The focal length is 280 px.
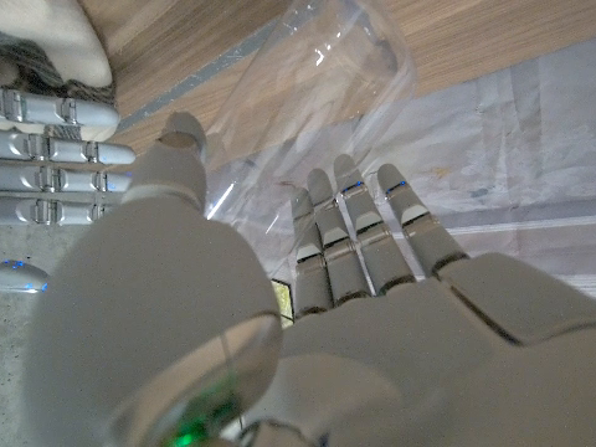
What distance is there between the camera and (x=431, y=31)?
286 millimetres

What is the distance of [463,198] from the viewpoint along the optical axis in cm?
39.6

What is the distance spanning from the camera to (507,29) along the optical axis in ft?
0.962

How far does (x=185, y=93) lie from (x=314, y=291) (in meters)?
0.330

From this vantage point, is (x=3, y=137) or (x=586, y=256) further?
(x=586, y=256)

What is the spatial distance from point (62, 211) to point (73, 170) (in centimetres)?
2.9

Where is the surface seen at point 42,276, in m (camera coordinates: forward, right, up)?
(0.180, -0.157, -0.030)

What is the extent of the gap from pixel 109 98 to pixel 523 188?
50.1cm

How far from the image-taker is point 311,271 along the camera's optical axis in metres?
0.115

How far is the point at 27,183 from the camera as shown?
0.674 feet

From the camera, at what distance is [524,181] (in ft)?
1.167

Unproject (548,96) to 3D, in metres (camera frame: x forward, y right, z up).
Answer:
(0.345, 0.328, 0.153)

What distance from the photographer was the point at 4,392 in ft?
1.705

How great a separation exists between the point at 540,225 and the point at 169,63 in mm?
477

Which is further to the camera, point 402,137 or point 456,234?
point 402,137

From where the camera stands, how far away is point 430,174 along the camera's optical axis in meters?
0.423

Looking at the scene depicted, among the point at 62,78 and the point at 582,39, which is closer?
the point at 62,78
